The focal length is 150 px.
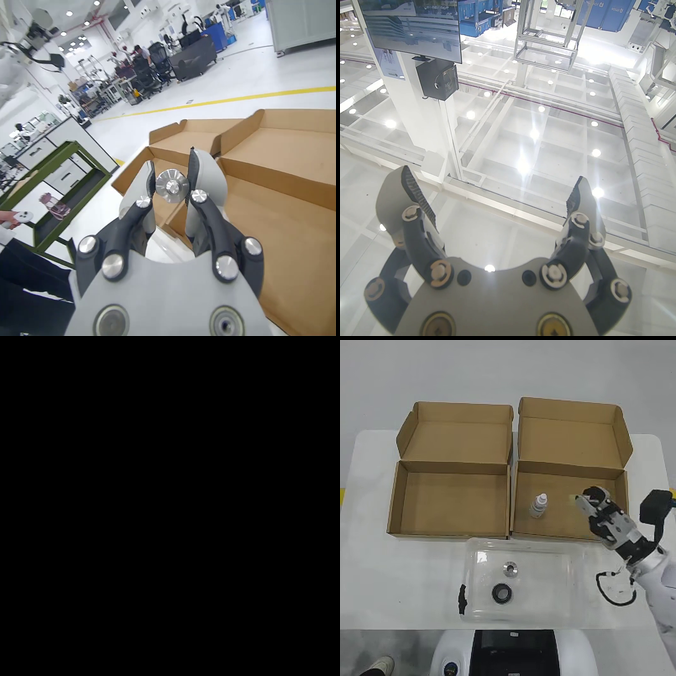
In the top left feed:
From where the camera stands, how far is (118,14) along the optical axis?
15.986ft

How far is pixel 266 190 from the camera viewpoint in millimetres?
325

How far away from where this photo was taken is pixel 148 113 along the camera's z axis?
2.91 metres

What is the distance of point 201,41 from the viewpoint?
2.35 meters

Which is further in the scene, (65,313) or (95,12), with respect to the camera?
(95,12)

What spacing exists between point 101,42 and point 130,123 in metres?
4.68

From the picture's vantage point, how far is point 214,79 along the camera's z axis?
2271 millimetres

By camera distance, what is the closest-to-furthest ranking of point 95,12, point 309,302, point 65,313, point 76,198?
1. point 309,302
2. point 65,313
3. point 76,198
4. point 95,12

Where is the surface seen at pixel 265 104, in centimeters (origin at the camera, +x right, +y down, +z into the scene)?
(85.8, -56.5, 125.1)

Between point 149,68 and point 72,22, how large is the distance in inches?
167.36

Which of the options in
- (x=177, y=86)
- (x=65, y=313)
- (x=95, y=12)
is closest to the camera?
(x=65, y=313)

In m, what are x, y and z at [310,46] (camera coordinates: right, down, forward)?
(1.648, -1.407, 1.442)

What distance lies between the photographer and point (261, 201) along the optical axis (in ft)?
1.04

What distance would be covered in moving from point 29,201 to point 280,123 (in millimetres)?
4130

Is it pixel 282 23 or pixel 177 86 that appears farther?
pixel 177 86

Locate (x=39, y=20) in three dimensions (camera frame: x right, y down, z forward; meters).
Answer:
(-0.396, -0.449, 0.411)

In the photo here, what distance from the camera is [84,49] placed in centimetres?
522.1

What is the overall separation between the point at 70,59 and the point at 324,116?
7.28m

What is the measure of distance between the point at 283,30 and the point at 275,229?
2188 mm

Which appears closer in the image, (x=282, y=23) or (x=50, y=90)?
(x=282, y=23)

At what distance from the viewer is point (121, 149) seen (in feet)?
8.06

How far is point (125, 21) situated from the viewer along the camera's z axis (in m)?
4.76

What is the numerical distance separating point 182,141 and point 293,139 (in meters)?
0.34
